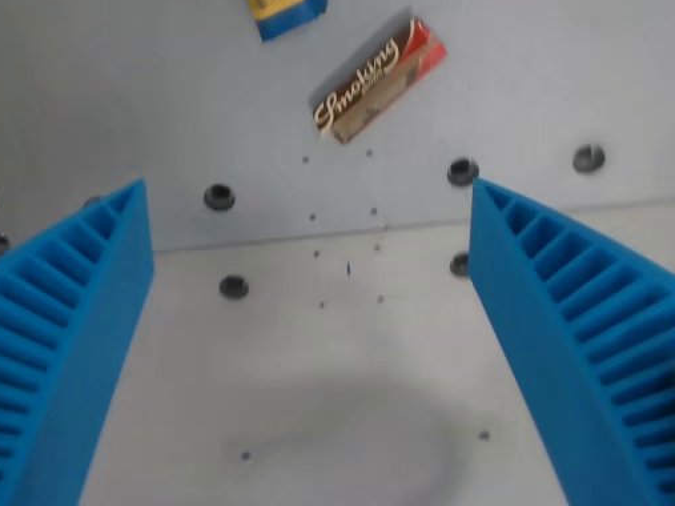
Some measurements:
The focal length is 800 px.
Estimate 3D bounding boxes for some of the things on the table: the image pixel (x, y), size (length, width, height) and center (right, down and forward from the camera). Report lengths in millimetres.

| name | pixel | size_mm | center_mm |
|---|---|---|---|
| brown rolling paper pack | [408, 56] | [76, 27, 22] | [22, -90, 422] |

